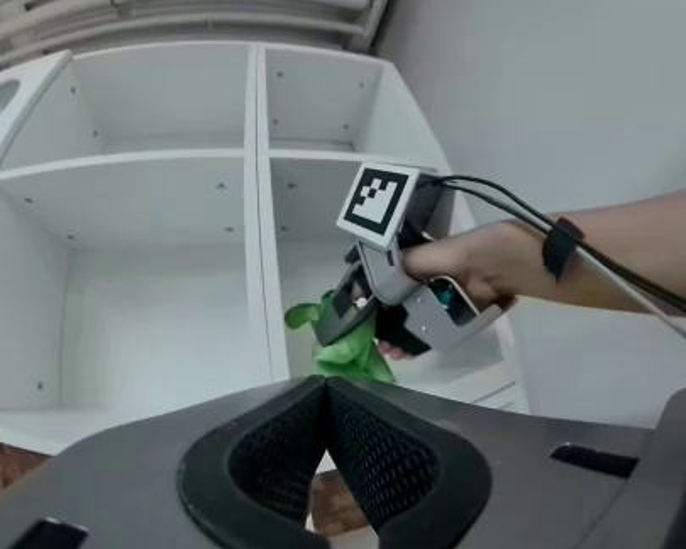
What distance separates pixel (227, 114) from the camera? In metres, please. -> It's roughly 0.501 metres from the lens.
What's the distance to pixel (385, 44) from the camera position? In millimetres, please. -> Around 977 millimetres.
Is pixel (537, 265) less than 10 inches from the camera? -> Yep
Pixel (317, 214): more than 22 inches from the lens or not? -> Nope
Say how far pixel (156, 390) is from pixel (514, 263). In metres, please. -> That's roughly 0.526 metres.
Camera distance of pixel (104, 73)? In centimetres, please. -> Estimated at 29.8 centimetres.
